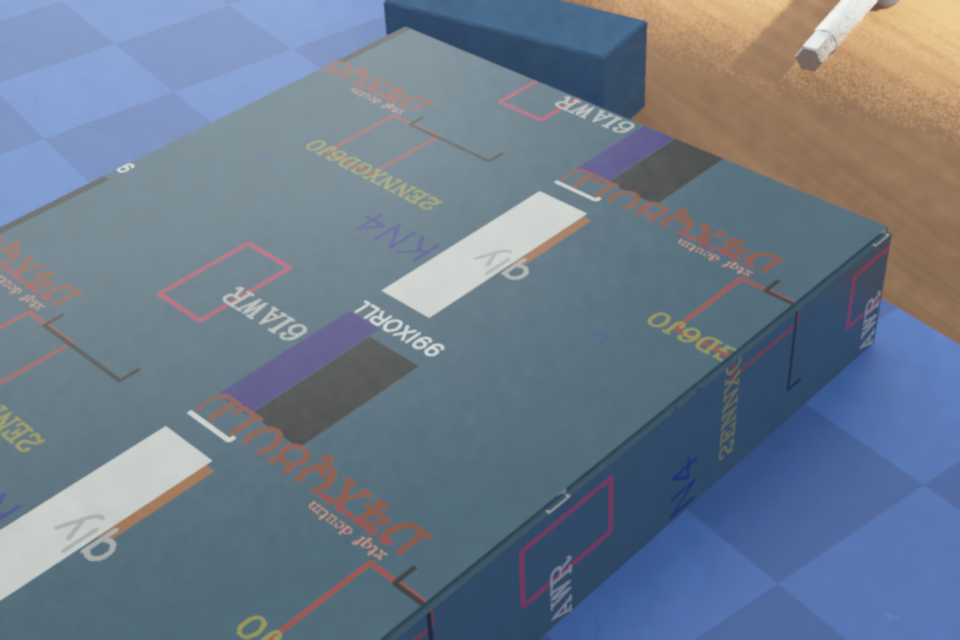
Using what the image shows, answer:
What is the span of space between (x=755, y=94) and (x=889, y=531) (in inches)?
6.10

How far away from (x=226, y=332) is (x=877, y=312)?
0.124 metres

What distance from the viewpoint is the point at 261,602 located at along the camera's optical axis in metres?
0.200

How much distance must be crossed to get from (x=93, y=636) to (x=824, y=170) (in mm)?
209

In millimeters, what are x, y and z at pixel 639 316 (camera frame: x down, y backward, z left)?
(-1, -247, -28)

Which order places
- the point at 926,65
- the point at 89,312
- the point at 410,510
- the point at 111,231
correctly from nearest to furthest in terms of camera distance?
1. the point at 410,510
2. the point at 89,312
3. the point at 111,231
4. the point at 926,65

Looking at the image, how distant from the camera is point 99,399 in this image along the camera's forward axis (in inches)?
9.27

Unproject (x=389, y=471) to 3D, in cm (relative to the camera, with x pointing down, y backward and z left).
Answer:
(2.3, -21.9, 1.4)

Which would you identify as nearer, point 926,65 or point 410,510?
point 410,510

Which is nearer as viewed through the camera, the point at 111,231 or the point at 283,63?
the point at 111,231

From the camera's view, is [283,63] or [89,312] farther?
[283,63]

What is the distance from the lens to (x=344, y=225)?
27.3 cm

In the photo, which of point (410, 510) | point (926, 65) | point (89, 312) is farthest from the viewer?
point (926, 65)

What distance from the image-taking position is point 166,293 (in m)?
0.258

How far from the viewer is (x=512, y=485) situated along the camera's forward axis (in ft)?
0.707

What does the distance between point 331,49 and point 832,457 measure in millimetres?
195

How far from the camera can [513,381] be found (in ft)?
0.769

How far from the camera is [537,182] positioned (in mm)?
282

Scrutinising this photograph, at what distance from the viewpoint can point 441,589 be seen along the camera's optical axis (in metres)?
0.200

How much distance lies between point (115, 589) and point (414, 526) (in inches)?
1.71

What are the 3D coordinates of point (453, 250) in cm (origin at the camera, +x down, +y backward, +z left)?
(-1.3, -26.4, 0.5)

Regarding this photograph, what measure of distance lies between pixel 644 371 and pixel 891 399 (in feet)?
0.197

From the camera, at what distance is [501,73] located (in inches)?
12.49
